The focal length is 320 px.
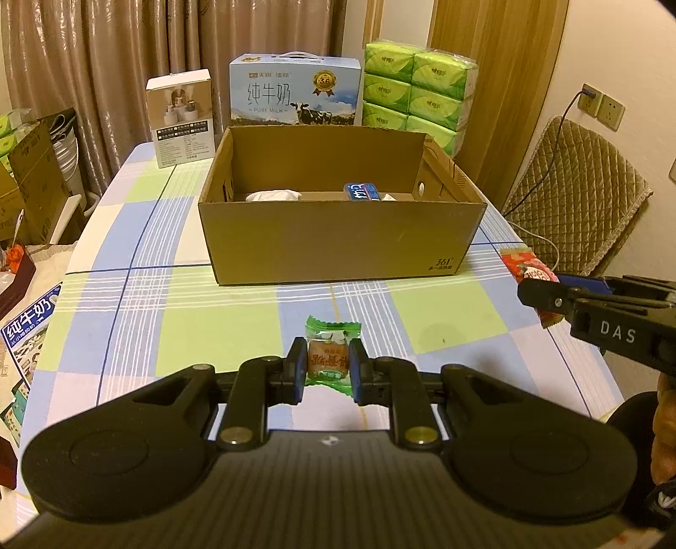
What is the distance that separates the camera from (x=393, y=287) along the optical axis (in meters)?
0.423

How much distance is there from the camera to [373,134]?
0.487 metres

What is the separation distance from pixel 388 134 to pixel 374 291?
268 mm

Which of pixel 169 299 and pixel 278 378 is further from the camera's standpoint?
pixel 169 299

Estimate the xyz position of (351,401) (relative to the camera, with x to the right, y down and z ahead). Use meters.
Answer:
(0.022, 0.137, 0.304)

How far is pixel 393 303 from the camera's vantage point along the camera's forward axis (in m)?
0.404

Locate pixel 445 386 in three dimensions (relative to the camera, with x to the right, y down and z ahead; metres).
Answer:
(0.036, 0.036, 0.088)

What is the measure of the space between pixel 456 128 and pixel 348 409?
25.52 inches

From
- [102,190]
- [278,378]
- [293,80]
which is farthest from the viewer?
[102,190]

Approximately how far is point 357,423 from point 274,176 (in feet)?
1.353

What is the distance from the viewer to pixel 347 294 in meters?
0.409

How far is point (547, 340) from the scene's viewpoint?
1.211ft

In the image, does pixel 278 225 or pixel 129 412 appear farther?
pixel 278 225

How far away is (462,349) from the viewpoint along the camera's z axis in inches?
14.13

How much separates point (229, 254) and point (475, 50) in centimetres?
83.8

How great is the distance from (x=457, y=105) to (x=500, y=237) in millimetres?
323

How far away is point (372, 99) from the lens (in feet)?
2.397

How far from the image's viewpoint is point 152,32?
973 millimetres

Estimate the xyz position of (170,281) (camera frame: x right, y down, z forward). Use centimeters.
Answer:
(-21.9, 1.8, 39.3)

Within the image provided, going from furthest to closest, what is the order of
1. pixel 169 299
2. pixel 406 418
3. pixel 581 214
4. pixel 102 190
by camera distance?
pixel 102 190 → pixel 581 214 → pixel 169 299 → pixel 406 418

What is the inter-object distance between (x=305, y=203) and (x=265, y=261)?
0.096 m

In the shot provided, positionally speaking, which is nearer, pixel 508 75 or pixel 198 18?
pixel 508 75

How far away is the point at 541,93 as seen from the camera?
773 mm
